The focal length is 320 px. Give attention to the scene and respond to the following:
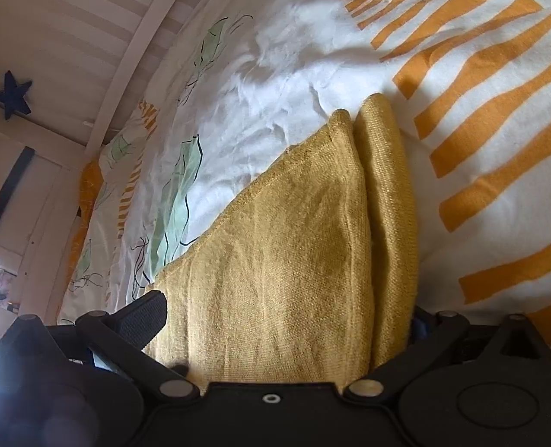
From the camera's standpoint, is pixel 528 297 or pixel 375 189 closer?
pixel 528 297

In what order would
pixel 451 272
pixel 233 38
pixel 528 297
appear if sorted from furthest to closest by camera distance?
pixel 233 38 > pixel 451 272 > pixel 528 297

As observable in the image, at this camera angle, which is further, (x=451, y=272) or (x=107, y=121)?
(x=107, y=121)

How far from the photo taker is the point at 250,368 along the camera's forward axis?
0.152 m

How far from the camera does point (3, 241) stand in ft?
3.051

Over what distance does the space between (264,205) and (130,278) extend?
439mm

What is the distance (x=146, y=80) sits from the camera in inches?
42.00

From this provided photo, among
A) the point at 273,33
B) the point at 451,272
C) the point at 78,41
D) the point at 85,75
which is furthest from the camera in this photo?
the point at 85,75

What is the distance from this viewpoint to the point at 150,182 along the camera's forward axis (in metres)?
0.695

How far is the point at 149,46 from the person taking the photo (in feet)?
3.141

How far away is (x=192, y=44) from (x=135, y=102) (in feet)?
1.349

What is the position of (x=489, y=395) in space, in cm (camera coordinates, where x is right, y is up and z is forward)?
(4.3, -3.5, 4.8)

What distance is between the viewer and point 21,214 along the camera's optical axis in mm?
1018

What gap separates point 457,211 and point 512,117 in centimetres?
4.3

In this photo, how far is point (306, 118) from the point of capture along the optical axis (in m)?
0.219

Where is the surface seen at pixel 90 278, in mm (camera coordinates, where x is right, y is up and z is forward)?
(-520, -156, 797)

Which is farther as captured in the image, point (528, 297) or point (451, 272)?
point (451, 272)

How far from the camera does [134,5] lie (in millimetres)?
820

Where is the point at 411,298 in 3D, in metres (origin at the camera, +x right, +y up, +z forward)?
(0.046, -0.026, 0.102)

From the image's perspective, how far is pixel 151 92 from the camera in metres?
1.002

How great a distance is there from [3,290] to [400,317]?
1.316m

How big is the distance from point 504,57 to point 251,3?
60.7cm

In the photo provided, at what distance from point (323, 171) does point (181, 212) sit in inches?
10.55
